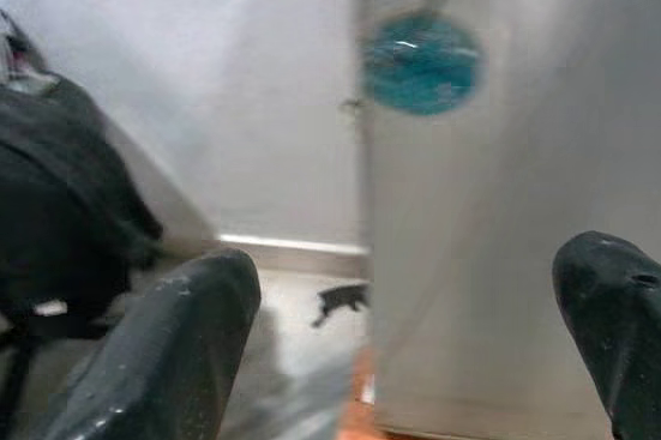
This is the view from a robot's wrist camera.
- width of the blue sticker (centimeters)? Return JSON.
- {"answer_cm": 7.5}
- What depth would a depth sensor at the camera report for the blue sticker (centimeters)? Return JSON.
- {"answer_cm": 31.8}
